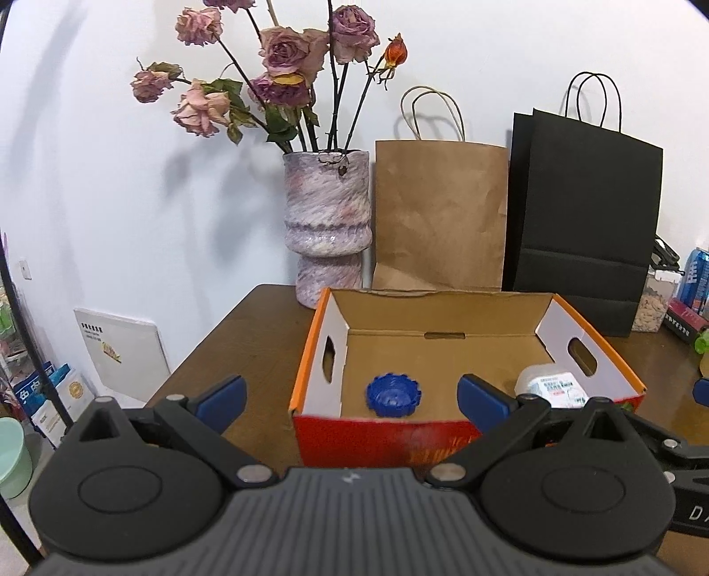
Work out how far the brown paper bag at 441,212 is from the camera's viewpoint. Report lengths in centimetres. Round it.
I'd estimate 47 cm.

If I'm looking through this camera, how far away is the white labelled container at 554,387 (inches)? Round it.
Around 11 in.

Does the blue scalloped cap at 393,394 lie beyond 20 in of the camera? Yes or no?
no

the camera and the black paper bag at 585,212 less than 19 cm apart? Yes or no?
no

